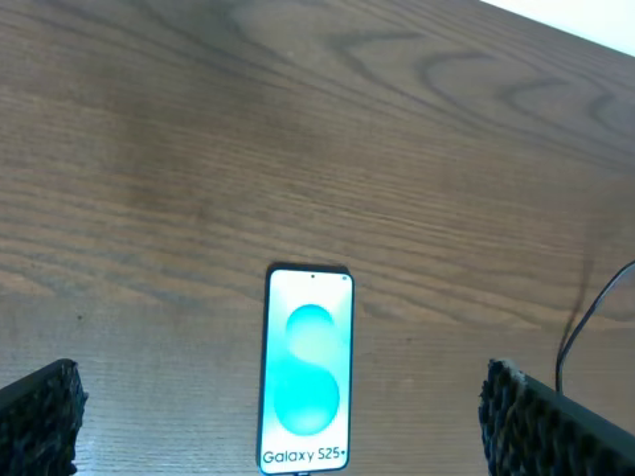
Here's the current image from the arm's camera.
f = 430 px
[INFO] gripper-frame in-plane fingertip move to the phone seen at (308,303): 15mm right, 129mm down
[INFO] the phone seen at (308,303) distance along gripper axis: 219mm
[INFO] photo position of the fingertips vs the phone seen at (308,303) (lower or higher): lower
